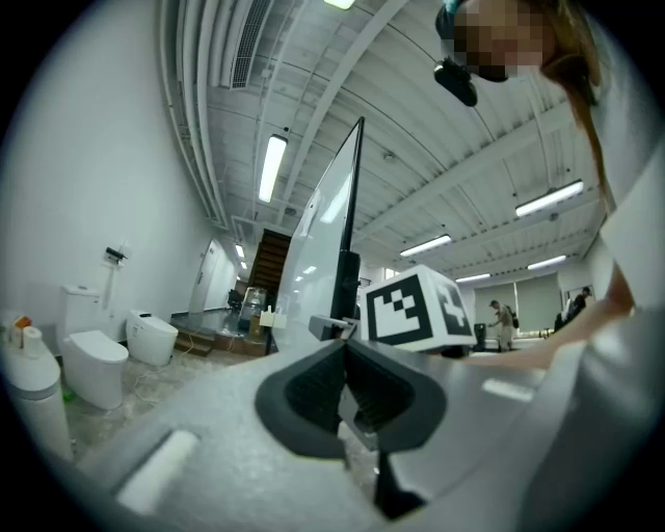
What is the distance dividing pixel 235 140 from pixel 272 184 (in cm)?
75.0

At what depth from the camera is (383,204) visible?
2.31 m

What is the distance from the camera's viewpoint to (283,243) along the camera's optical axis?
3.79 metres

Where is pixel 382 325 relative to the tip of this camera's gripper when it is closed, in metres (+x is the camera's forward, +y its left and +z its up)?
(0.006, -0.029, 0.005)

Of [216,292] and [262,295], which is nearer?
[262,295]

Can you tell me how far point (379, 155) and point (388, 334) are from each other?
1.96 m

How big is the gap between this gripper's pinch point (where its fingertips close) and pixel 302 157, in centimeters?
195.7

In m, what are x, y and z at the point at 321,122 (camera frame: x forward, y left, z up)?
(1.230, 0.147, 1.415)

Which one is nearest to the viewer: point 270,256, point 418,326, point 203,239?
point 418,326

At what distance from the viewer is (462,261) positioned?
3.60m

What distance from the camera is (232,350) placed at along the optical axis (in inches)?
85.25

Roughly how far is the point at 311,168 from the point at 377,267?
10.092 ft

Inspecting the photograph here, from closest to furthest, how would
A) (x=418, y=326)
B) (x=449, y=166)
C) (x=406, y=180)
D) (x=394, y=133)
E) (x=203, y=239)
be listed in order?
1. (x=418, y=326)
2. (x=394, y=133)
3. (x=449, y=166)
4. (x=406, y=180)
5. (x=203, y=239)

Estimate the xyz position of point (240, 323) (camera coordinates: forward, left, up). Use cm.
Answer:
(294.7, 205.7, -126.6)

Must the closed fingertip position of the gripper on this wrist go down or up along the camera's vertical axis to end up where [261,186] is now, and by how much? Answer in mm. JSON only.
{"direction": "up", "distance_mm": 1060}

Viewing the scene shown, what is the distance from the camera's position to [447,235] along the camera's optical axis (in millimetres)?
2300

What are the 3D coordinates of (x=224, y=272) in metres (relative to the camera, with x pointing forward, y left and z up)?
(4.109, 3.328, -0.237)

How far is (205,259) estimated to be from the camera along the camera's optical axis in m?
2.92

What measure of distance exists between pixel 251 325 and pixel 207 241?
81.14 inches

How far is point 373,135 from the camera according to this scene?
130.8 cm

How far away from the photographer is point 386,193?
2084 mm

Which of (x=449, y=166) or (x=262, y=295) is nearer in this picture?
(x=449, y=166)

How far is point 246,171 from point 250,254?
2.76m

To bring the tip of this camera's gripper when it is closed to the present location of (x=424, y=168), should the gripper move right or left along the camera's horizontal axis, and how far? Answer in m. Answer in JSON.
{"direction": "right", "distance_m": 1.042}

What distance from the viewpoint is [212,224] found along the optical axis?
2874mm

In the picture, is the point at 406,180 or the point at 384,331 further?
the point at 406,180

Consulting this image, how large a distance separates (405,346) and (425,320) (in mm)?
23
